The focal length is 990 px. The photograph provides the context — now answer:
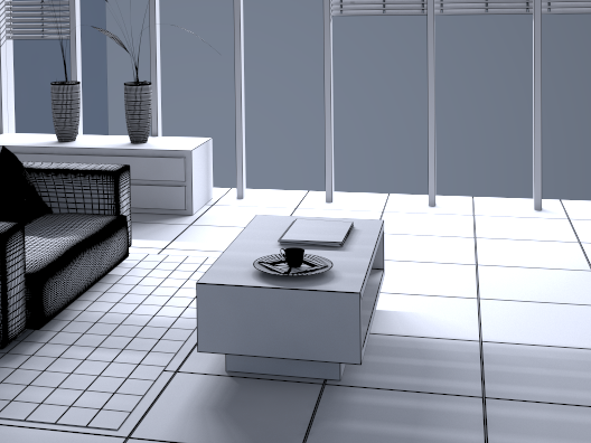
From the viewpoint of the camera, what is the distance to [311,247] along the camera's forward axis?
14.9 ft

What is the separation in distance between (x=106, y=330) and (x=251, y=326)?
3.01ft

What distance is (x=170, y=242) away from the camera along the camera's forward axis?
20.2 feet

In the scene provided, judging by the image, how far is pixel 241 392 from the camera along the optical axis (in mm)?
3998

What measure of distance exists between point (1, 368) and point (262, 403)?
1121 mm

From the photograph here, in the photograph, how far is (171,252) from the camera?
5936 mm

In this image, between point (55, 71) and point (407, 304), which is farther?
point (55, 71)

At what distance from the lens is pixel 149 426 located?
3.69 metres

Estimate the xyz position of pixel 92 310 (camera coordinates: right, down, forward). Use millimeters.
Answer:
(-989, 429, 4899)

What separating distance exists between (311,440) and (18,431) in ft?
3.40

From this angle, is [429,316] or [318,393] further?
[429,316]

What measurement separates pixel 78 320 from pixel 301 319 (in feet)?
4.27

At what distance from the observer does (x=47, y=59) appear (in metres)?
17.9

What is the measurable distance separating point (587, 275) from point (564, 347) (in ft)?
3.70

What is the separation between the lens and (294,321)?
13.1 ft

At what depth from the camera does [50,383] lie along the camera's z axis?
4.04m

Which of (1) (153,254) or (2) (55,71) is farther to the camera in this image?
(2) (55,71)

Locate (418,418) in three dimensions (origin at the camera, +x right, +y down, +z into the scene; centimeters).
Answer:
(43, 69, 380)

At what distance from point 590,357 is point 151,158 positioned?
338 cm

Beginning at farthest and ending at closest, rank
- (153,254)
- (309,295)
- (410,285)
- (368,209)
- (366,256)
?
(368,209), (153,254), (410,285), (366,256), (309,295)

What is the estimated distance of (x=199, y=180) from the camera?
6.99 meters

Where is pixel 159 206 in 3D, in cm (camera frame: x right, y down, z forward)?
(-94, -10, 685)

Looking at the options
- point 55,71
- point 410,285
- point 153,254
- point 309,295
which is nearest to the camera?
point 309,295
